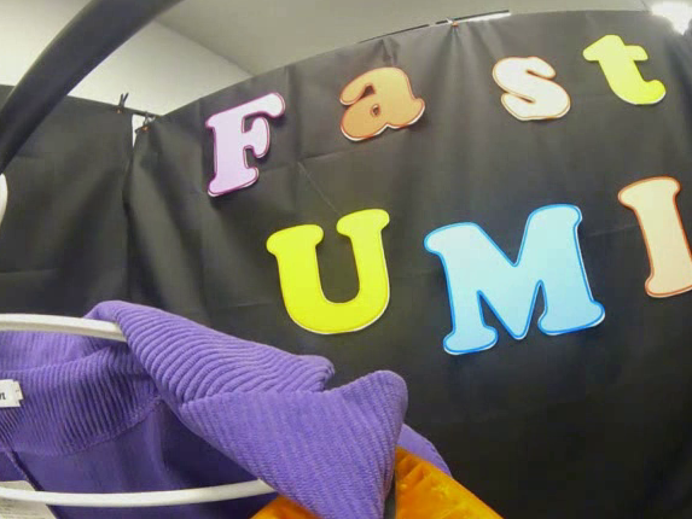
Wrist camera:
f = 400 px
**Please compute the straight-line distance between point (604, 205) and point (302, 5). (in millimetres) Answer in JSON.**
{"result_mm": 2479}

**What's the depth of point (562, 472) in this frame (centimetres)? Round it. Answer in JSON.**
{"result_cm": 61}

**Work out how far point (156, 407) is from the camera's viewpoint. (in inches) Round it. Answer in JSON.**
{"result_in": 6}

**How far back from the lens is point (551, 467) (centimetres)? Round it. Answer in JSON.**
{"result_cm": 62}

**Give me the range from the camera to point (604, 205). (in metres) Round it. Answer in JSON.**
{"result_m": 0.68}

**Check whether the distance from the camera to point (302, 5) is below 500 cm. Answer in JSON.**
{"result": true}

